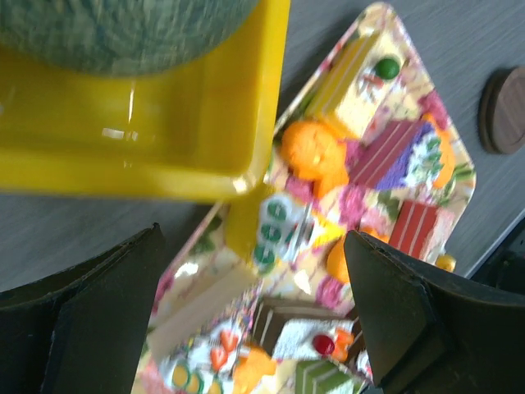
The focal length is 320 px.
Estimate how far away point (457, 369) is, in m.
0.070
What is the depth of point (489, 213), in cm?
37.0
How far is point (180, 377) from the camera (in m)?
0.161
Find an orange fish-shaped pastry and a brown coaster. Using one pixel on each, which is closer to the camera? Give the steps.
Orange fish-shaped pastry: at (312, 152), depth ≈ 19.9 cm
Brown coaster: at (502, 104), depth ≈ 31.4 cm
Comparison: 19.9 < 31.4
Closer to the camera: orange fish-shaped pastry
